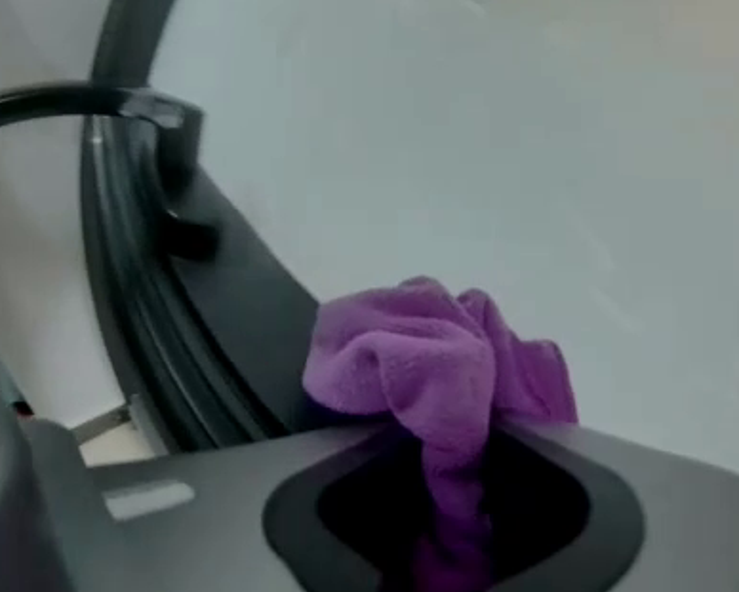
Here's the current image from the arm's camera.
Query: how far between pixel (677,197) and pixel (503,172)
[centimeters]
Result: 7.0 cm
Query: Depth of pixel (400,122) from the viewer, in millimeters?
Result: 121 mm
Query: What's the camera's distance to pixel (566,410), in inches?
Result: 3.4 in
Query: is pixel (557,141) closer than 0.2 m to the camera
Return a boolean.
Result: true
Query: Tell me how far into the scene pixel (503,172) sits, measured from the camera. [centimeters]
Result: 10.1 cm
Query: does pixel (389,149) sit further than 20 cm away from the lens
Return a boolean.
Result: false
